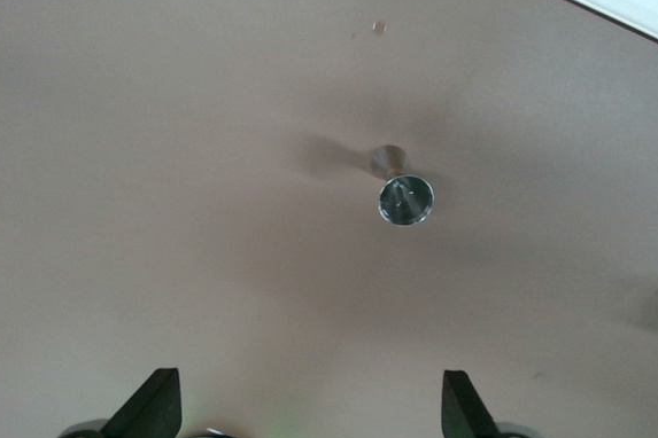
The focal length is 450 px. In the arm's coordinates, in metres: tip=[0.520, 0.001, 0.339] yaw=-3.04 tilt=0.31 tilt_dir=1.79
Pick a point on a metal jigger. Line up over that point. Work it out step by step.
Metal jigger: pixel (408, 197)
Spot straight below the gripper: (316, 164)
Gap right in the picture: about 0.080 m
Gap up in the picture: about -0.003 m
Picture right, in the arm's axes = (cos(yaw), sin(yaw)) = (cos(-3.04), sin(-3.04)) = (-0.995, -0.101)
Picture up, in the arm's axes = (-sin(yaw), cos(yaw)) = (0.101, -0.995)
Move = gap right * picture right + gap up * picture up = 0.080 * (-0.995, -0.101) + (-0.003) * (0.101, -0.995) = (-0.080, -0.005) m
New position = tip + move = (0.520, 0.001) + (-0.080, -0.005) = (0.440, -0.004) m
Distance to move = sqrt((-0.080)^2 + (-0.005)^2) = 0.080 m
Lined up to begin with (within 0.02 m)? 0.080 >= 0.02, so no
